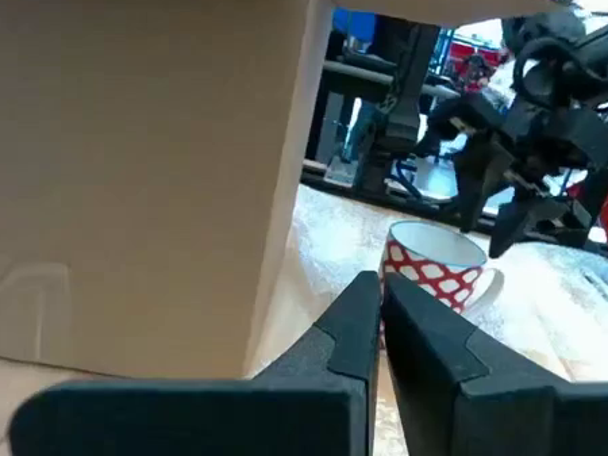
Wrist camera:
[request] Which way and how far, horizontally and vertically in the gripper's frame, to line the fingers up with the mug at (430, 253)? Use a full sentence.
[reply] To line the gripper up with the mug at (430, 253) in its own frame, it should move 5.7 cm right and 9.2 cm down.
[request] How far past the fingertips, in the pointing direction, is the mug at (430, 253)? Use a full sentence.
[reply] Ignoring sideways offset, the mug at (430, 253) is ahead of the fingertips along the gripper's pointing direction by 22.3 cm.
